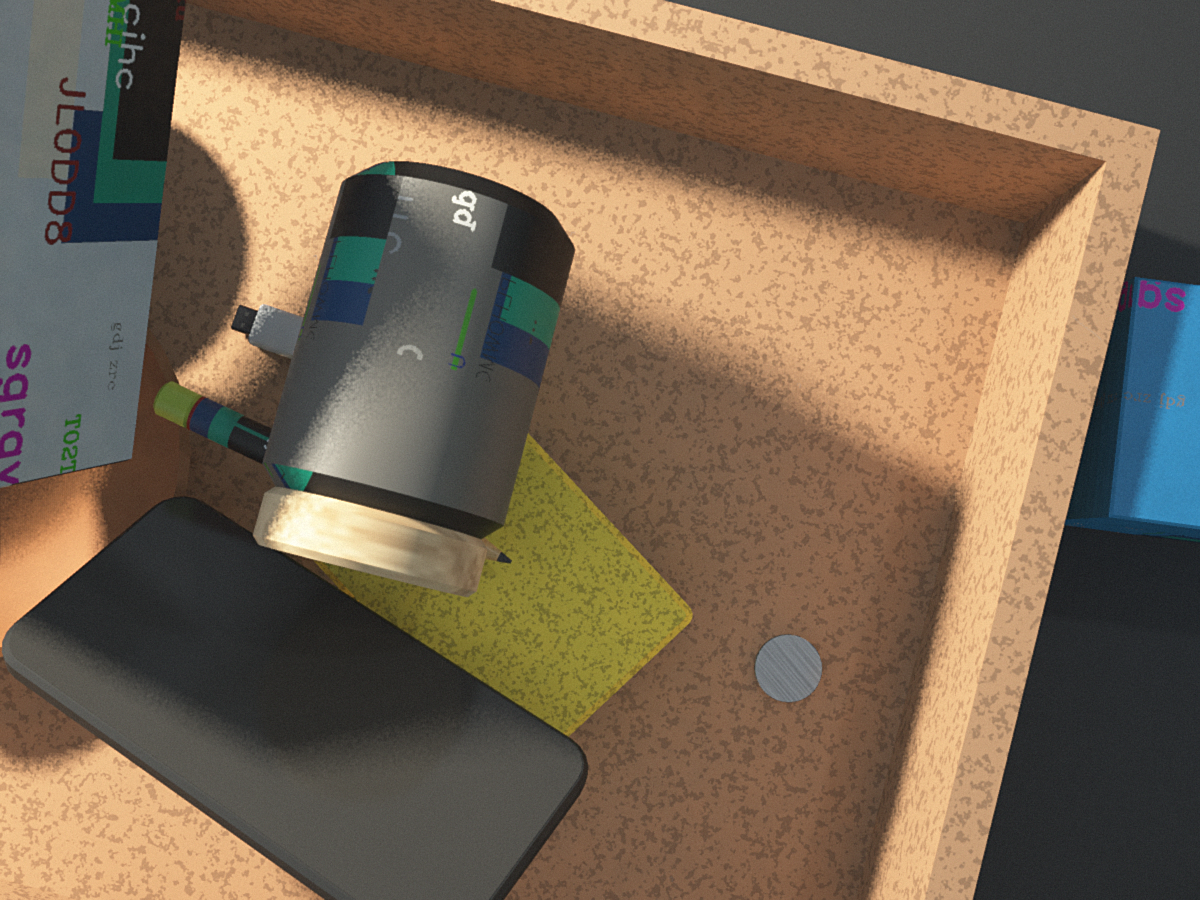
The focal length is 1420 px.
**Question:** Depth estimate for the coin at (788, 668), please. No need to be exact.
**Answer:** 434 mm.

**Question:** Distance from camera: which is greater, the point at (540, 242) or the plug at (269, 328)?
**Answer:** The plug at (269, 328).

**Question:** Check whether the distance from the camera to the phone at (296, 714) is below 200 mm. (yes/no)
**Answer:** No.

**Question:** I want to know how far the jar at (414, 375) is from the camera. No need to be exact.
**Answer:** 336 mm.

